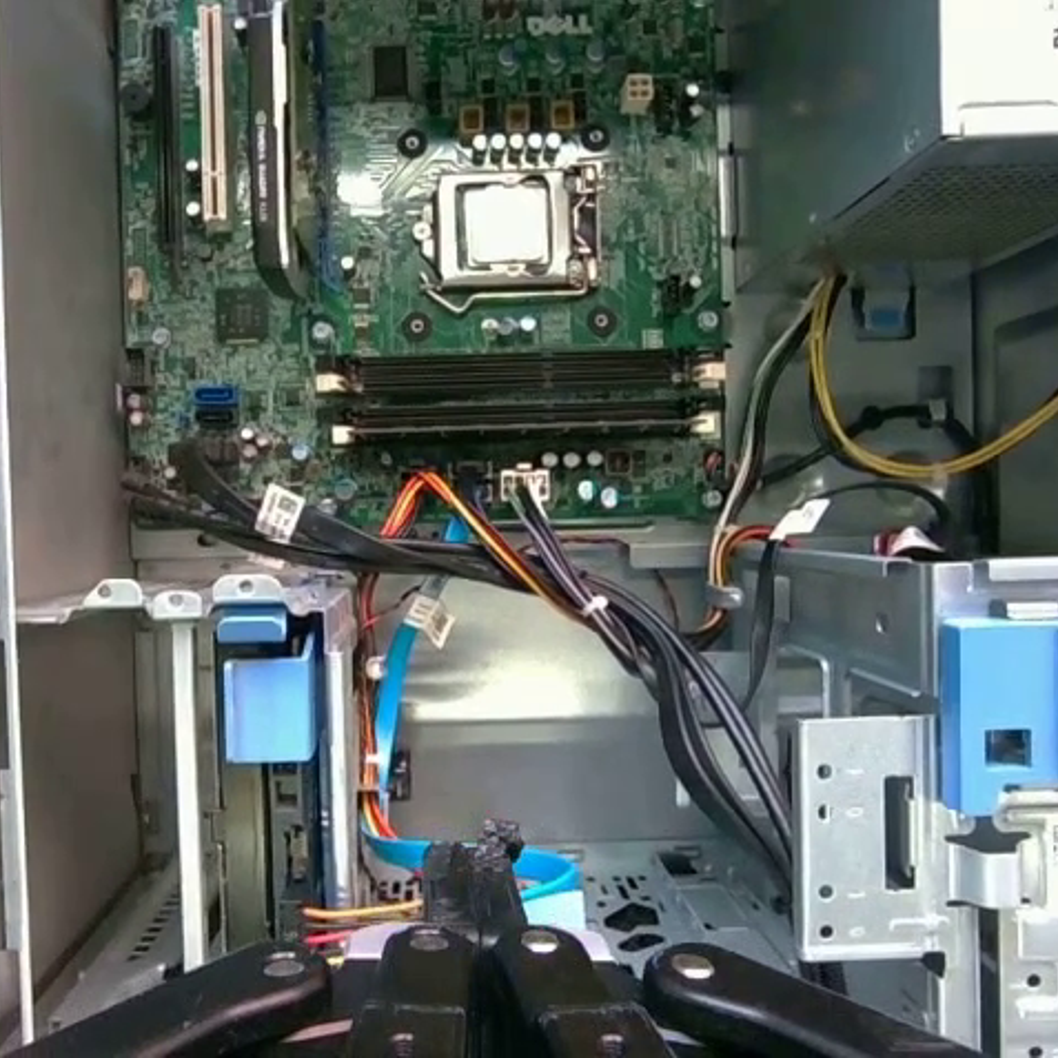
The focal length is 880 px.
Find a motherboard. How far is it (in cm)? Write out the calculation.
Location: (422, 216)
Edge pixels: (125, 259), (719, 259)
Span in the image = 719 - 125 = 594 px
Physical span ≈ 24.4 cm
Depth = focal length * physical span / span in the image = 880 * 24.4 / 594 = 36.1 cm
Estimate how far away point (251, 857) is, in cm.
22.8
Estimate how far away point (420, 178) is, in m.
0.358
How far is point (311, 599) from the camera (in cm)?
24.2
